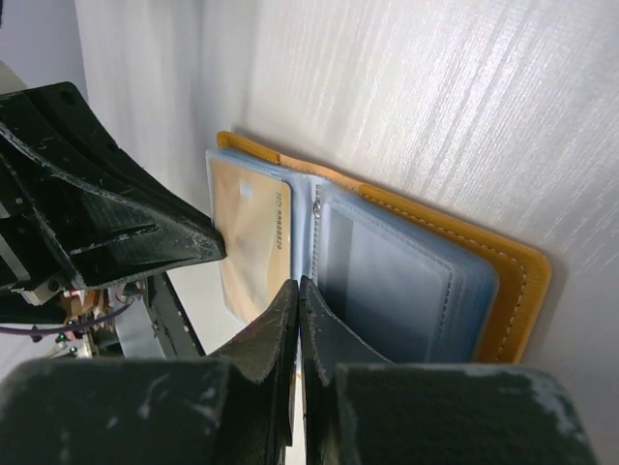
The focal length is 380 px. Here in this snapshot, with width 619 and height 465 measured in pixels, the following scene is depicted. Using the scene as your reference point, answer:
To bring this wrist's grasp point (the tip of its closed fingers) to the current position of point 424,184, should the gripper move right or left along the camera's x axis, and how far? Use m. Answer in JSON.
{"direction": "right", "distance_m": 0.035}

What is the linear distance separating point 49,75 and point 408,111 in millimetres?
700

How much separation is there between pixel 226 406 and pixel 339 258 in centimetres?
9.1

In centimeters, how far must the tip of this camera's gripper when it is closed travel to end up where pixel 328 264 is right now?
2.7

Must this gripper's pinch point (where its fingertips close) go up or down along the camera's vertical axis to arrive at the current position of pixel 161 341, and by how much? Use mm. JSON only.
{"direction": "down", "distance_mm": 106}

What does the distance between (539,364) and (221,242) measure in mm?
150

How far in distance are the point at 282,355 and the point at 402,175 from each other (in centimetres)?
6.0

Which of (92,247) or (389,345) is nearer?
(389,345)

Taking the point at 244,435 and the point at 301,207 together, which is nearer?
the point at 244,435

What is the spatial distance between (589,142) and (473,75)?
0.094 ft

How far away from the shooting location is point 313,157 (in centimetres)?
14.1

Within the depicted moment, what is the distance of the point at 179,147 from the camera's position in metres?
0.27

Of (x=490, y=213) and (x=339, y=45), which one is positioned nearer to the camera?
(x=490, y=213)

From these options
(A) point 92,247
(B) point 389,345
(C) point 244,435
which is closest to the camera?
(C) point 244,435

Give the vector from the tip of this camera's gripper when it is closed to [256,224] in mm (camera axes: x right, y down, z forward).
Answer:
(-18, -25, 10)

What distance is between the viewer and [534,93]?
76mm

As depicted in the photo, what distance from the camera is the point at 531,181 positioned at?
8.0cm

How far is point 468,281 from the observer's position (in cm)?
8.4

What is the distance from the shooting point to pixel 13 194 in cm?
17.5

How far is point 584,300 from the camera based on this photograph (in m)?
0.08

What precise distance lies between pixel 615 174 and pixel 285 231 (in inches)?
3.88

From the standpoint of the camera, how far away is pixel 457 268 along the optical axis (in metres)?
0.09

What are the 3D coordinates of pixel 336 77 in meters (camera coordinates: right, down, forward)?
(0.009, -0.051, 0.123)

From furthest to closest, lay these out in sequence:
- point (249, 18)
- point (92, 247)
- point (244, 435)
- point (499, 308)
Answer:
point (92, 247), point (249, 18), point (499, 308), point (244, 435)

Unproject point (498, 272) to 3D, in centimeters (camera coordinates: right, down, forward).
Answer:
(4.3, 0.8, 8.6)

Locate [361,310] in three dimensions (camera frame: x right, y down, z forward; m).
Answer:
(0.016, 0.023, 0.116)

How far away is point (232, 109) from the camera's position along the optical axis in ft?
0.61
